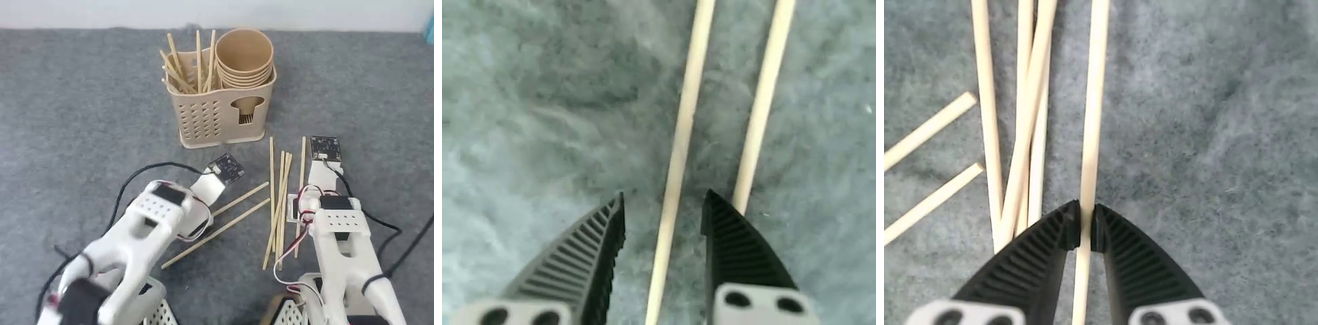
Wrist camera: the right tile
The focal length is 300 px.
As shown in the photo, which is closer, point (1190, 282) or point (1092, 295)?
point (1190, 282)

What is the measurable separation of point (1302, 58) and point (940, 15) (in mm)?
146

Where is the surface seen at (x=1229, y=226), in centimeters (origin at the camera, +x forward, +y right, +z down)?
(13.2, 5.2, 2.7)

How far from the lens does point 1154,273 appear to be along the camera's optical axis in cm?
8.9

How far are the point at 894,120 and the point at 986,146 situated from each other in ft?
0.139

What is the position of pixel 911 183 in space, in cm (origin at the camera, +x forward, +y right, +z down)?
(13.7, -8.7, 0.9)

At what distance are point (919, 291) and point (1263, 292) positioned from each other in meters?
0.158

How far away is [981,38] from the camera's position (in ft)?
0.405

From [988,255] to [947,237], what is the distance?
0.020 meters

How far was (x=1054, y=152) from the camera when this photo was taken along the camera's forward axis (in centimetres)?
13.1

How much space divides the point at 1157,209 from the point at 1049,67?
0.075 meters

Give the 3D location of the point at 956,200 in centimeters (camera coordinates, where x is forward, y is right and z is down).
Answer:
(13.7, -6.7, 1.7)

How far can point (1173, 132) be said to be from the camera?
127 millimetres

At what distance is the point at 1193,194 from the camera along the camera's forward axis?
0.131m

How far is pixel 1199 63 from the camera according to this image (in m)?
0.123

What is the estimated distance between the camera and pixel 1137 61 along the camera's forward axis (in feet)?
0.407

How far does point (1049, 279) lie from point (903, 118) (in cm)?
10.0

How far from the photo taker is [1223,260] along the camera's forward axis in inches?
5.30

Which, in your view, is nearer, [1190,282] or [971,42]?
[1190,282]

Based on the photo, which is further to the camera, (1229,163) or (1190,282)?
(1229,163)

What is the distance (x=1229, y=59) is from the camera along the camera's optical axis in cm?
12.2
